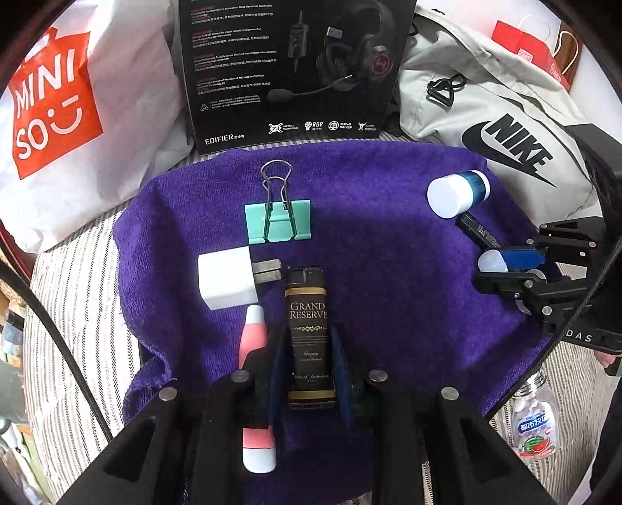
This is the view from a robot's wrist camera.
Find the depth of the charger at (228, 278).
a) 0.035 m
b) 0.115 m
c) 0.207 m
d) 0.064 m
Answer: b
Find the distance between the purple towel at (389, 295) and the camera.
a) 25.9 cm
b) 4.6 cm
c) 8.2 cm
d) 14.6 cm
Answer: d
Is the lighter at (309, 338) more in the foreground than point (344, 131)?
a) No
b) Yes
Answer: b
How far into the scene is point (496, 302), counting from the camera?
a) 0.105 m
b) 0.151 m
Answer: b
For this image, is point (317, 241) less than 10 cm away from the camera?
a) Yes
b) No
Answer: b
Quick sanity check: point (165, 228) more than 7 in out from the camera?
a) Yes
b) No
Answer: b
